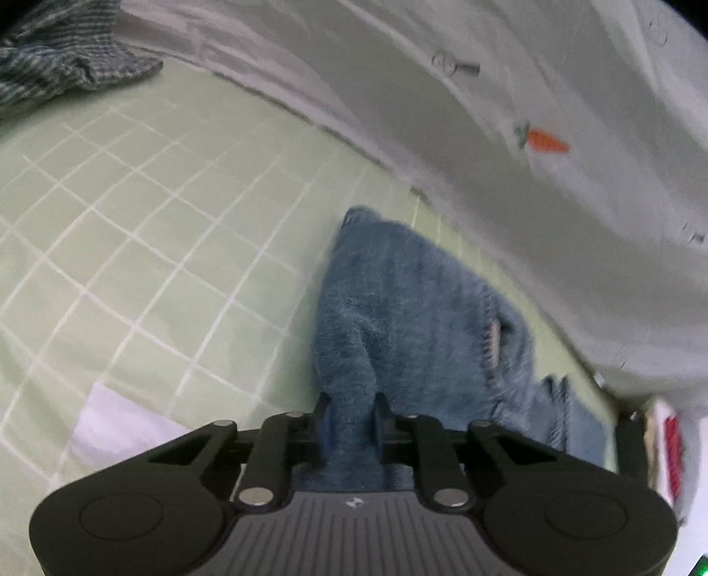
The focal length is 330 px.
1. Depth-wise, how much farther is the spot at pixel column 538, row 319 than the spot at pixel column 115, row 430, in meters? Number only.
0.330
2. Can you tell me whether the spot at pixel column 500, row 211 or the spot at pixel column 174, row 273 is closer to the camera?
spot at pixel column 174, row 273
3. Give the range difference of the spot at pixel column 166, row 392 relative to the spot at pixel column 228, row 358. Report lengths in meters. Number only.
-0.029
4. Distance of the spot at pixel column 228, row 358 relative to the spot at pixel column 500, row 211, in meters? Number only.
0.366
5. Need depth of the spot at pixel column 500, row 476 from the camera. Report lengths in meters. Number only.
0.063
